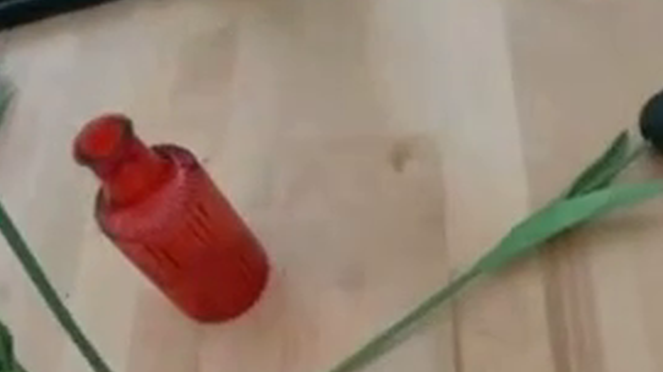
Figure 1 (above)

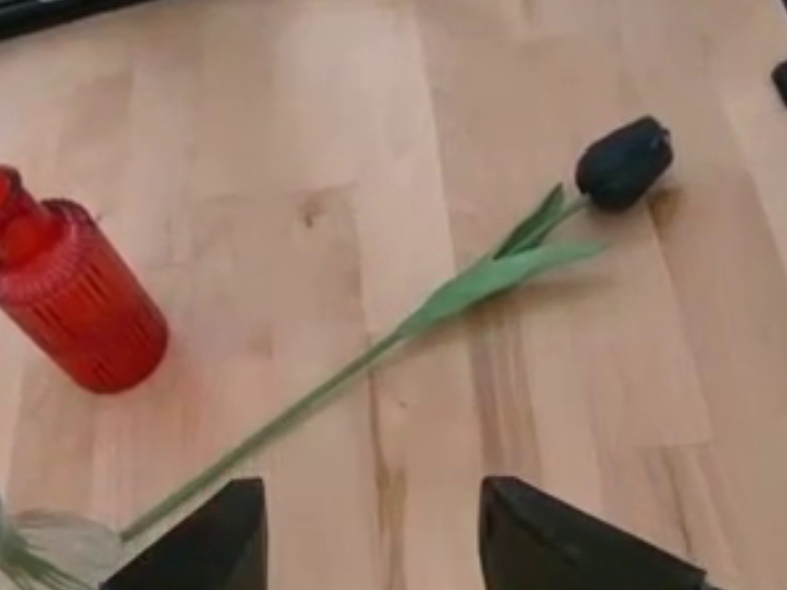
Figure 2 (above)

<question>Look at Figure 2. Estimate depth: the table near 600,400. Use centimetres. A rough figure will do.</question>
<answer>I'd say 37 centimetres.</answer>
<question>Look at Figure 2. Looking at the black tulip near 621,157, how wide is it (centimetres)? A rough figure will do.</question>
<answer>It's about 3 centimetres across.</answer>
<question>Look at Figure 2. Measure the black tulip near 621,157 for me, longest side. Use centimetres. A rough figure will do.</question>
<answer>4 centimetres end to end.</answer>
